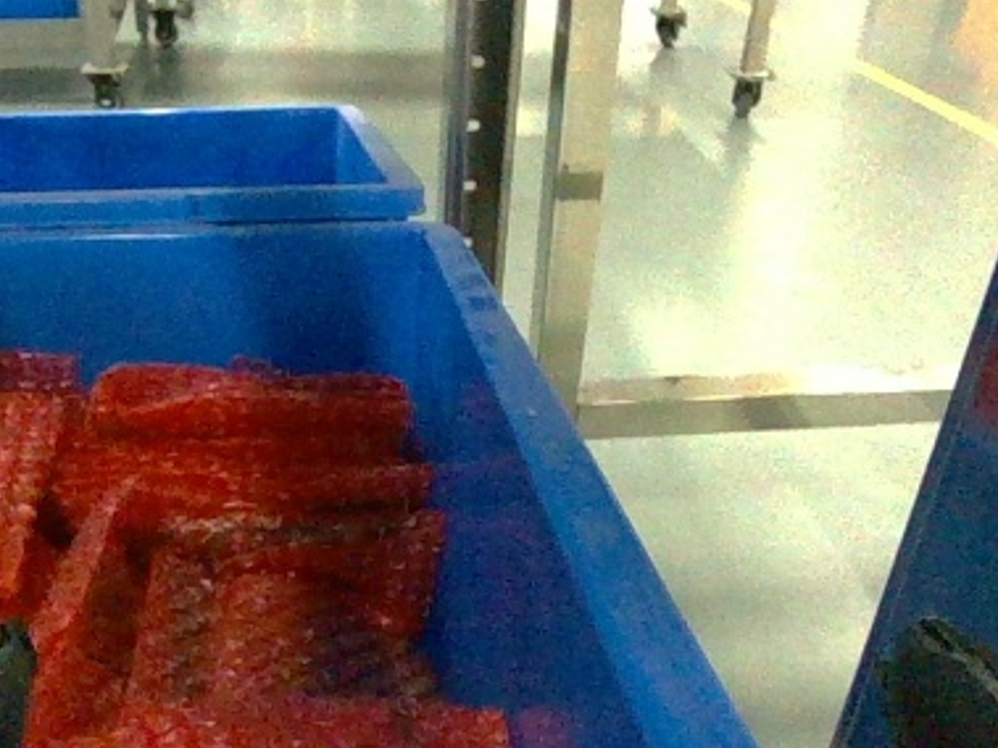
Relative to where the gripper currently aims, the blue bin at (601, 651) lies 3.5 centimeters to the right and 6.7 centimeters down.
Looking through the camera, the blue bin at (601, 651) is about 19.7 centimeters away.
